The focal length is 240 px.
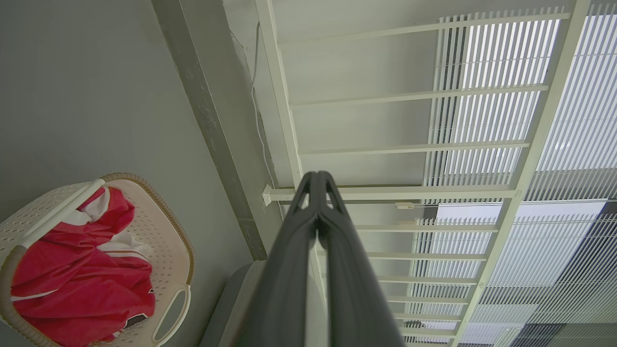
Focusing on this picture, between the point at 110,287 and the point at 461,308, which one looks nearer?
the point at 110,287

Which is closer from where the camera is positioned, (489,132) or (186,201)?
(186,201)

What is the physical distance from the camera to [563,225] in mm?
1071

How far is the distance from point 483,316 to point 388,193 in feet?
4.311

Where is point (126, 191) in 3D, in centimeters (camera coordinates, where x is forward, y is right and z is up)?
(38.4, -30.2, -4.3)

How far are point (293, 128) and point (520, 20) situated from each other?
0.796 meters

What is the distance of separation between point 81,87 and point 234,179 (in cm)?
48.7

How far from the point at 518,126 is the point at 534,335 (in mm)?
1705

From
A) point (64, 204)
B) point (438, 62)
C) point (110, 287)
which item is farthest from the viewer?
point (438, 62)

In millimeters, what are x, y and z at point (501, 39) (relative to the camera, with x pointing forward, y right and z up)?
(733, 623, 409)

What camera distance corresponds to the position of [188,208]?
669 millimetres

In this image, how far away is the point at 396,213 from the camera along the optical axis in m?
1.158

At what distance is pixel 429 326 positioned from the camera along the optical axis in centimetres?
142.1

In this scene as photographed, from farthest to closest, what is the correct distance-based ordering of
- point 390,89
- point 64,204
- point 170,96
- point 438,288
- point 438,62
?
point 438,288
point 390,89
point 438,62
point 170,96
point 64,204

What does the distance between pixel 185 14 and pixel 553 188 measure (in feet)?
5.145

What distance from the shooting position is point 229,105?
30.65 inches

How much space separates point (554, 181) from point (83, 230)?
1.580 m

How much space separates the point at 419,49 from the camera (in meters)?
0.874

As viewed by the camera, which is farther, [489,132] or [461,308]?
[461,308]

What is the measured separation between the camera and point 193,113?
706mm

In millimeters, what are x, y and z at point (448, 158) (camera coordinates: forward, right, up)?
(939, 563, 29)

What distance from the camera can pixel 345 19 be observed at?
2.724 ft

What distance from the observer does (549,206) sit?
103.6 cm
